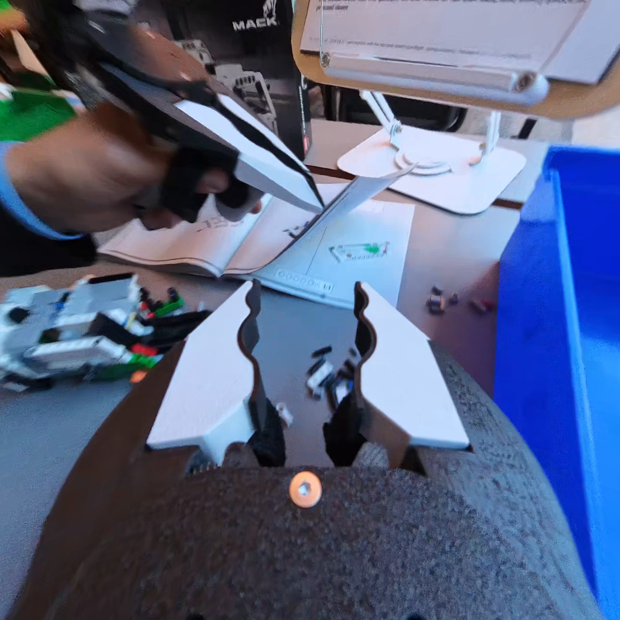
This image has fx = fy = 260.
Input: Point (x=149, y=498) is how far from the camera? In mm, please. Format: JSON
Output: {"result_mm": 52}
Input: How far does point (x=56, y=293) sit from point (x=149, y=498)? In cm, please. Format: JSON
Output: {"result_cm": 25.2}
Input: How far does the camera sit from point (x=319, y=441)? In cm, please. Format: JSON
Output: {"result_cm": 19.3}
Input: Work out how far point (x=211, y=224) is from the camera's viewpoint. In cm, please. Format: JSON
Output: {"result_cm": 32.5}
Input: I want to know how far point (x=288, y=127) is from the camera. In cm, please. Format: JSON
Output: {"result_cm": 38.8}
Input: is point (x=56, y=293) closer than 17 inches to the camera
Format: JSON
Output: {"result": true}
